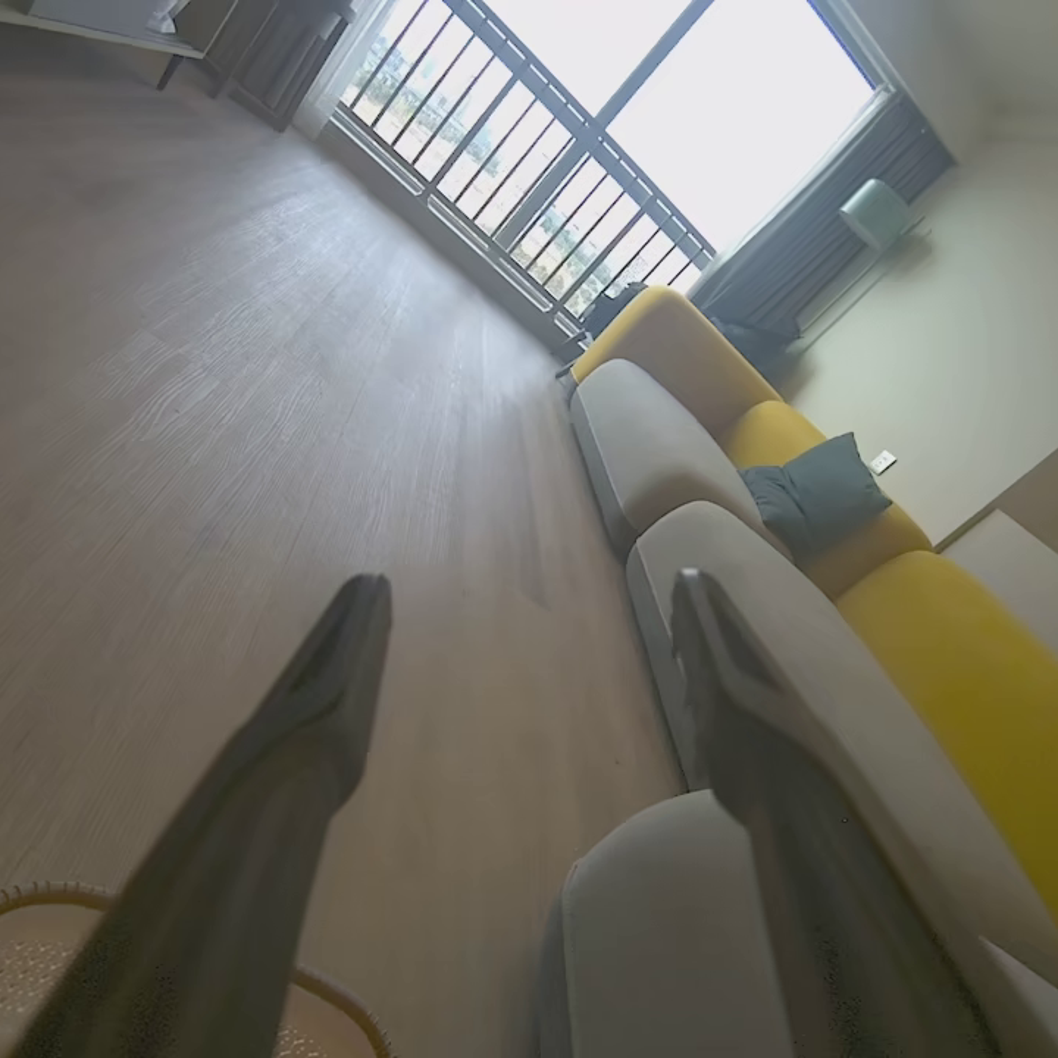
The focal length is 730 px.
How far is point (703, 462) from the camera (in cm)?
196.5
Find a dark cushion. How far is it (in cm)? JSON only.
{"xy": [820, 497], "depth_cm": 203.2}
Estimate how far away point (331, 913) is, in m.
0.664
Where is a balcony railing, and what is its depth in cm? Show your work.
Position in the image: (473, 122)
Opposite edges: (461, 228), (580, 107)
Size in pixels = sqrt((580 - 461)^2 + (228 - 107)^2) = 170 px
True size: about 73.7 cm
Distance from the camera = focal length * true size / size in pixels = 730 * 73.7 / 170 = 316.5 cm
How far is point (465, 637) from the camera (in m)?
1.154
